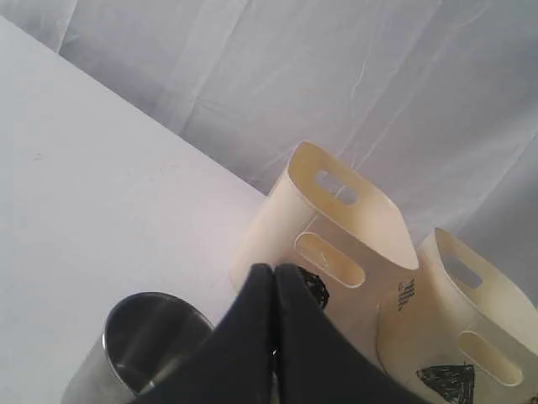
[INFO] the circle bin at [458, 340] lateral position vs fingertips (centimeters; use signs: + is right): 21
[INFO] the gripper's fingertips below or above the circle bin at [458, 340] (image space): above
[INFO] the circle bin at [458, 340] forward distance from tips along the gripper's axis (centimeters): 27
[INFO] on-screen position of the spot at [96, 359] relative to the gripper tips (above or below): below
